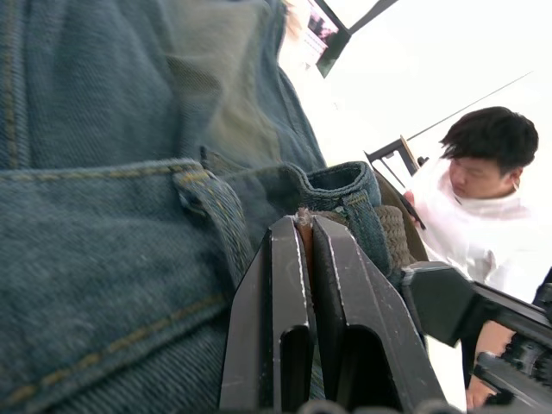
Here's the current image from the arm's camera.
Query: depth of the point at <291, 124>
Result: Somewhere near 0.30 m.
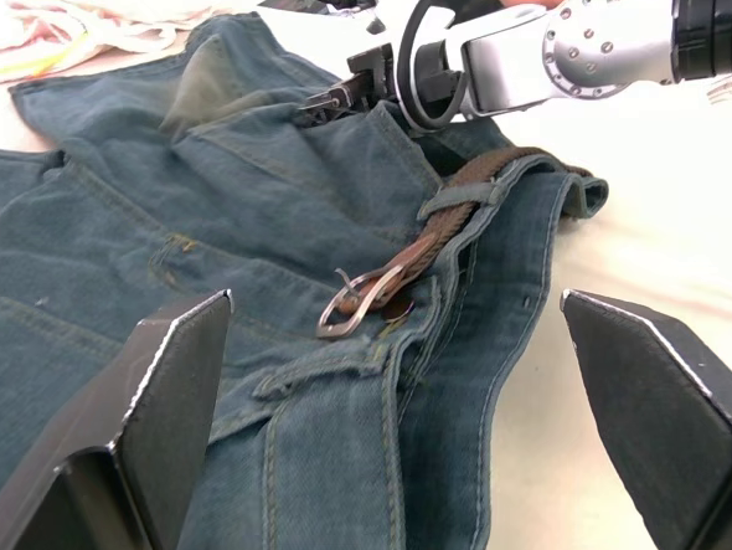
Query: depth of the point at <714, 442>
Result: Somewhere near 0.06 m.
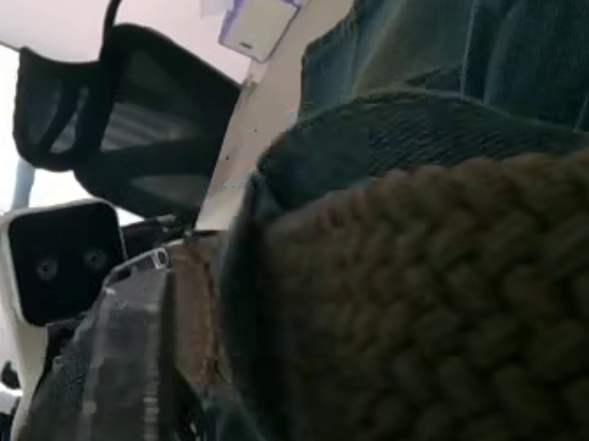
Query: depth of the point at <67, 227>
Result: Somewhere near 0.24 m.
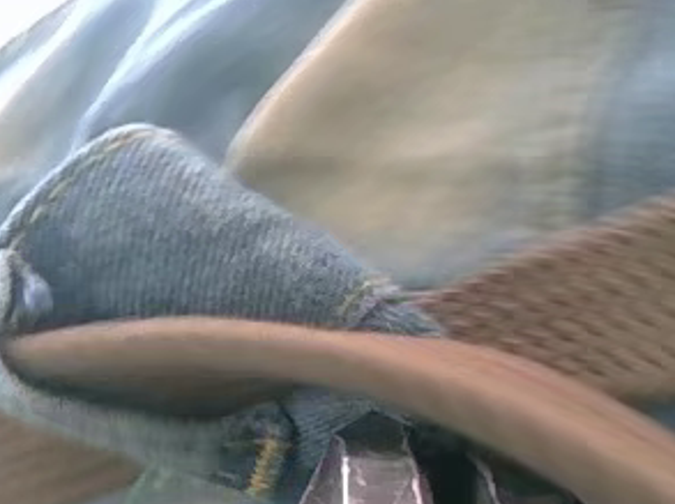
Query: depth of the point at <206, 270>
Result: Somewhere near 0.10 m.
